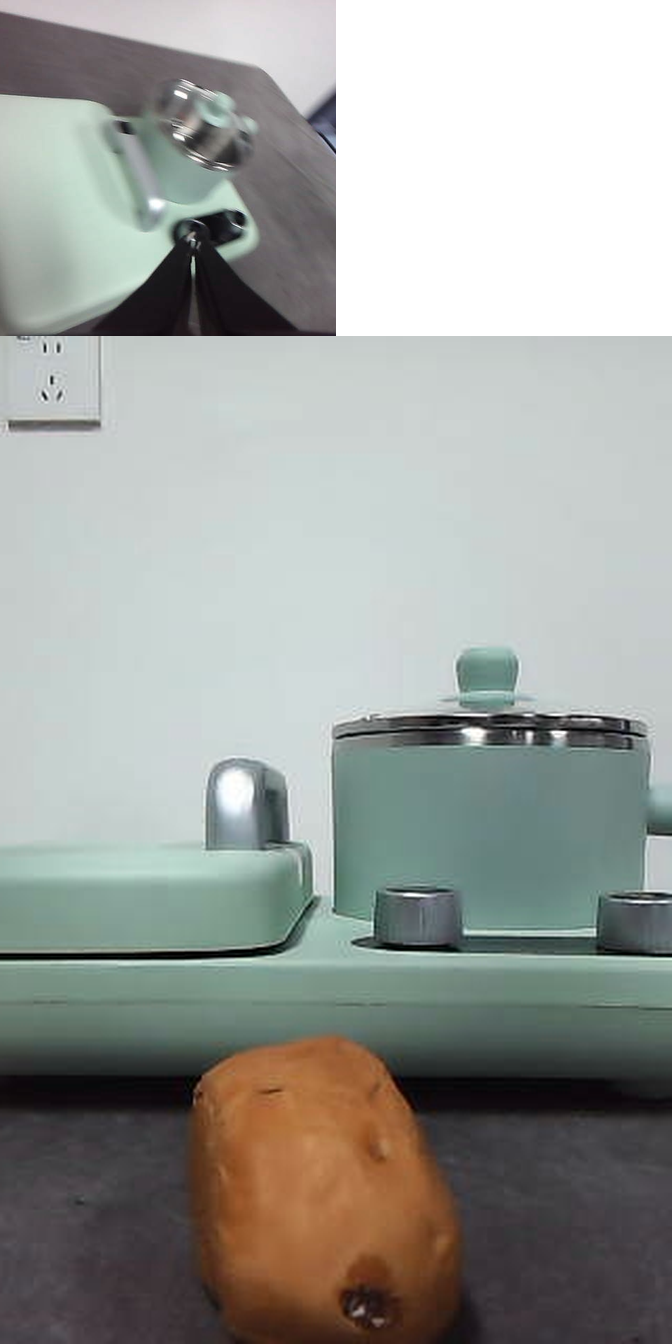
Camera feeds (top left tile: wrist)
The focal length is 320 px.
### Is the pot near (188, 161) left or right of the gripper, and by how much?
0.7 cm to the left.

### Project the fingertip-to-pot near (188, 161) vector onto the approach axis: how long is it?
~24.8 cm.

